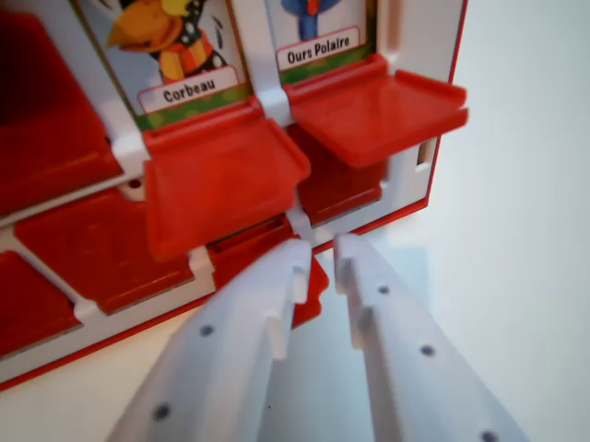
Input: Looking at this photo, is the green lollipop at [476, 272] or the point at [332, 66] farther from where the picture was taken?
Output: Green lollipop not visible
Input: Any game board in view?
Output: Yes
